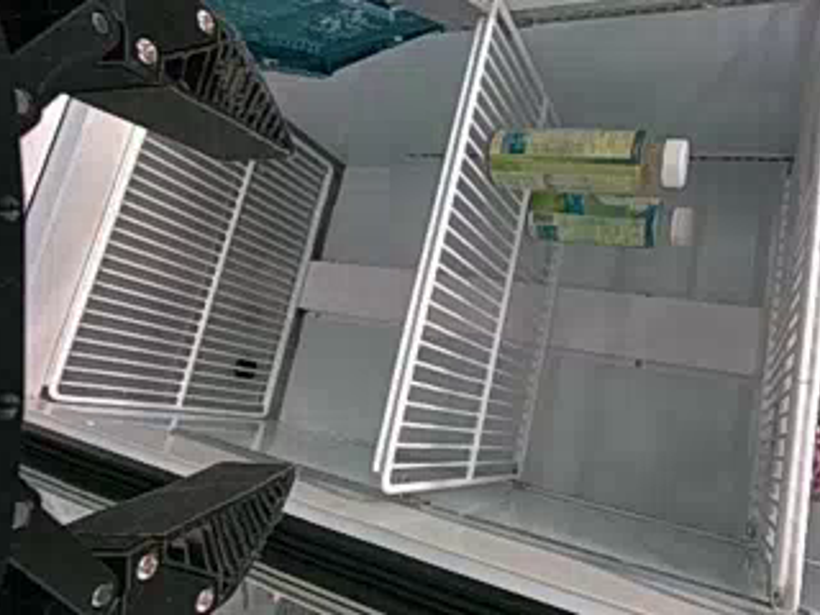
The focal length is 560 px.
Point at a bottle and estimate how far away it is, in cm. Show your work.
Pixel: (562, 160)
Endpoints: (490, 157), (687, 165)
Apparent span = √((687 - 490)² + (165 - 157)²) = 197 px
Physical span ≈ 17.4 cm
Depth = focal length × physical span / apparent span = 560 × 17.4 / 197 = 49.5 cm
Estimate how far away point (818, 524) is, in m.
0.618
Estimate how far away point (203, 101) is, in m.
0.132
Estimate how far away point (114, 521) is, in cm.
12.0
